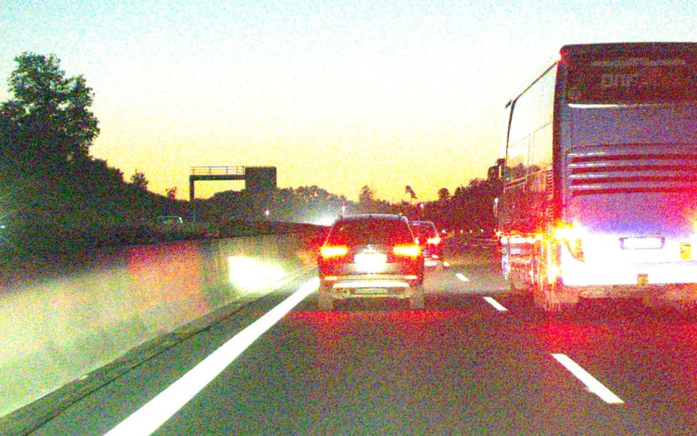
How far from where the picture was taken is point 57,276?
20.6 meters

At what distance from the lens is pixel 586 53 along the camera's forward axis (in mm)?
31088

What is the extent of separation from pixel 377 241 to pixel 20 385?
57.0 ft

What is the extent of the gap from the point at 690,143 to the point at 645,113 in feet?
2.50

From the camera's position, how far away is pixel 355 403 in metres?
18.1

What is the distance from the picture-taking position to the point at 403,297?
114ft

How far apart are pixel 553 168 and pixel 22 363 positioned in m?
19.5

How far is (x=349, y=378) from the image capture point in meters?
20.8

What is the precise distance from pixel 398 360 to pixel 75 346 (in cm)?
396

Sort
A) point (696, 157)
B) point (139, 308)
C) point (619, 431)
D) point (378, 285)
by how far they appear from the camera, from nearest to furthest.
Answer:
1. point (619, 431)
2. point (139, 308)
3. point (696, 157)
4. point (378, 285)

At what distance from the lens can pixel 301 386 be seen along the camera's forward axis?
65.4 ft

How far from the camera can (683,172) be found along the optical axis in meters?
30.9

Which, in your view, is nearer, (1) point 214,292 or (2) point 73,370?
(2) point 73,370

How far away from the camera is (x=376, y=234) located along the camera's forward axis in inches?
1364

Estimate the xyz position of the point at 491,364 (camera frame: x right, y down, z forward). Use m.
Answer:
(1.47, 1.50, 22.81)

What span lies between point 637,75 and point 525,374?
10770 millimetres

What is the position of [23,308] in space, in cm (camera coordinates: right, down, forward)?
(-272, 75, 1861)

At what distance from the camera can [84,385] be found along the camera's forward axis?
2031 centimetres

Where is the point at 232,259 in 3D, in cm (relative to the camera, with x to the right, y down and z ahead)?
(-210, 75, 4001)

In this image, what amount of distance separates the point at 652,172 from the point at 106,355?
11154 mm

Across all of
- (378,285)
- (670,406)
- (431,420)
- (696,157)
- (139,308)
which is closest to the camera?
(431,420)

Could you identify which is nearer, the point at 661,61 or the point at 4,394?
the point at 4,394

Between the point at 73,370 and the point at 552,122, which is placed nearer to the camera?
the point at 73,370
